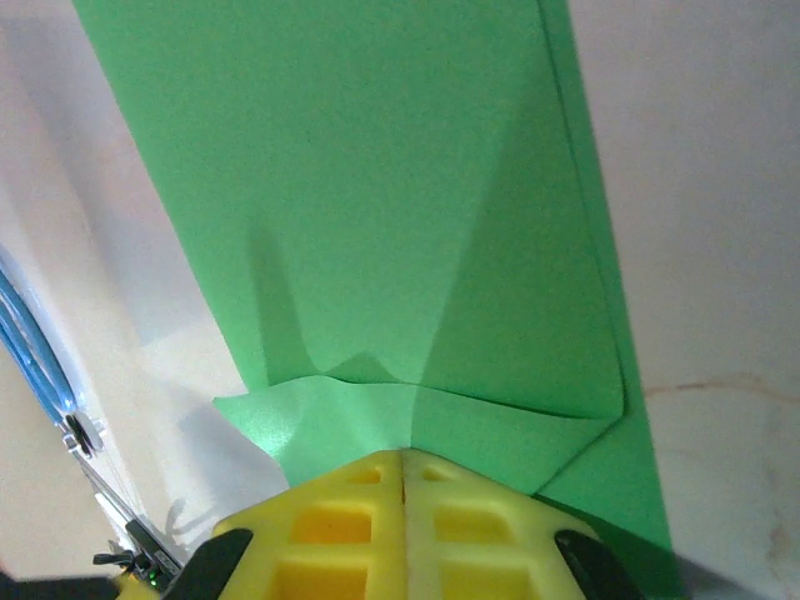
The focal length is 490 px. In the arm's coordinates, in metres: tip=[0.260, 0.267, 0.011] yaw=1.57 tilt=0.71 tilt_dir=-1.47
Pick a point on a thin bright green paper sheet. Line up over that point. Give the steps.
Thin bright green paper sheet: at (373, 169)
Spot straight below the gripper: (408, 472)
Offset right in the picture ≈ -0.007 m
Offset up in the picture ≈ 0.057 m
Picture right, in the arm's axes = (cos(yaw), sin(yaw)) = (cos(1.57), sin(1.57)) = (0.001, 1.000)
Picture up, in the arm's axes = (-sin(yaw), cos(yaw)) = (-1.000, 0.001)
Move = offset right * picture right + offset up * picture up = -0.007 * (0.001, 1.000) + 0.057 * (-1.000, 0.001) = (-0.057, -0.007) m
New position = tip + move = (0.260, 0.267) + (-0.057, -0.007) = (0.203, 0.260) m
Length of the move = sqrt((-0.057)^2 + (-0.007)^2) = 0.057 m
Lined up before the move (within 0.02 m)? 0.057 >= 0.02, so no
